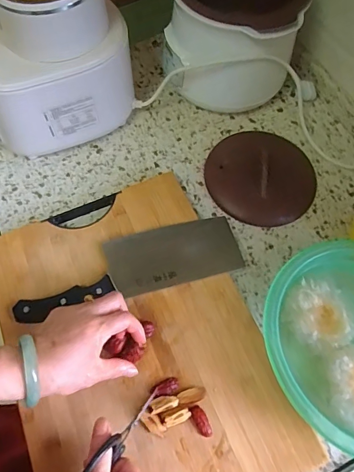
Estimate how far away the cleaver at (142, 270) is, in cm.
50.5
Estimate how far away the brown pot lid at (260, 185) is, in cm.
59.6
